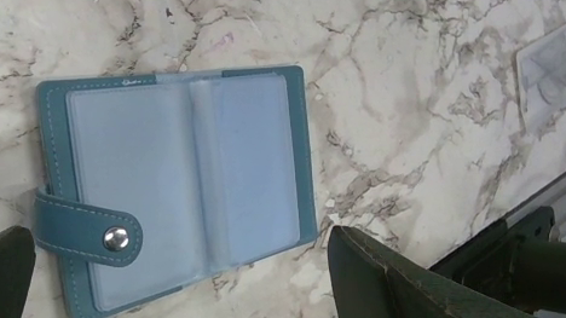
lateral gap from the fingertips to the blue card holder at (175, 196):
0.7cm left
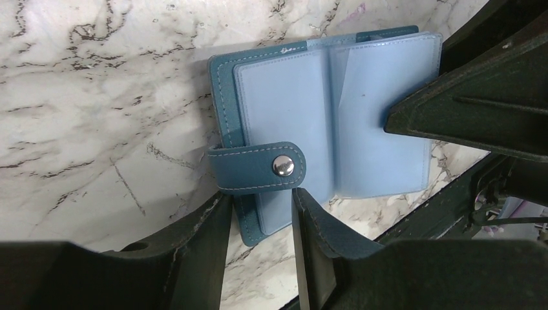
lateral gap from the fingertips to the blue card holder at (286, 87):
1.3cm right
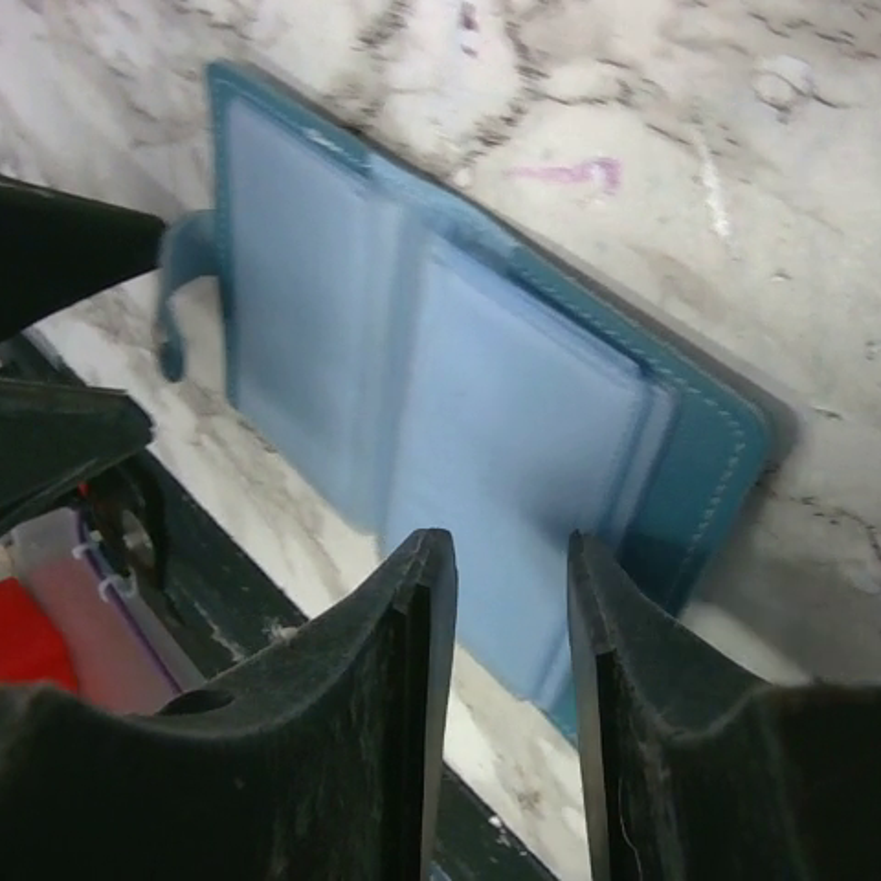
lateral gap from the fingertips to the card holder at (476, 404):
0.7cm left
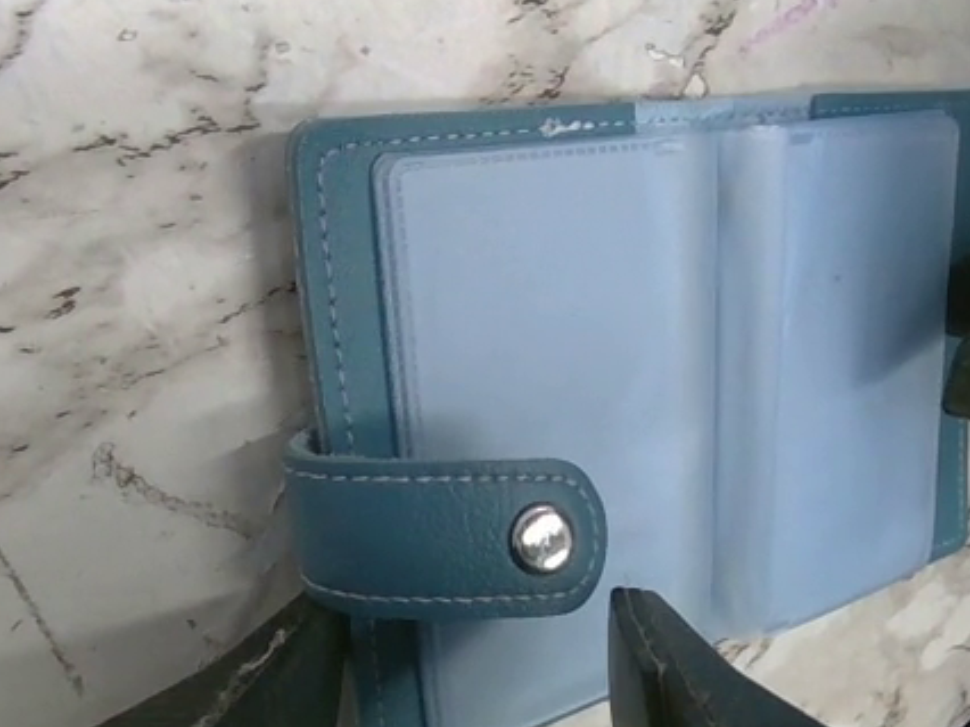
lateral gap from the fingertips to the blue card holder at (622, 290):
2.3cm right
